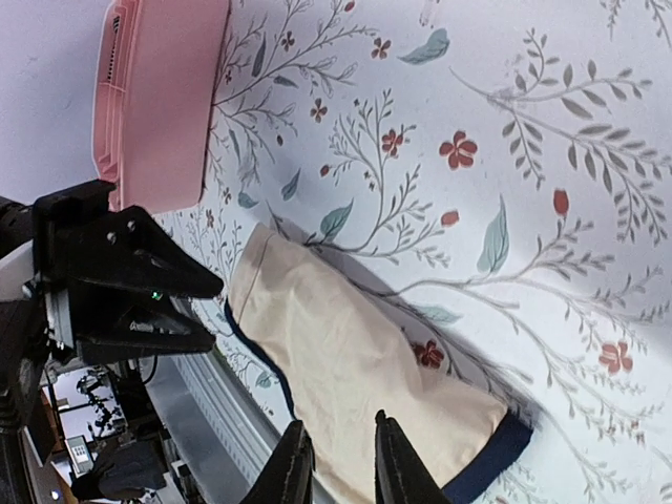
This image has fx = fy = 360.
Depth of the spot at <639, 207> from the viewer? 0.091 meters or so.
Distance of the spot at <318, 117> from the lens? That's 0.199 meters.
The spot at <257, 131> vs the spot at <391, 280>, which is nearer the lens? The nearer one is the spot at <391, 280>.
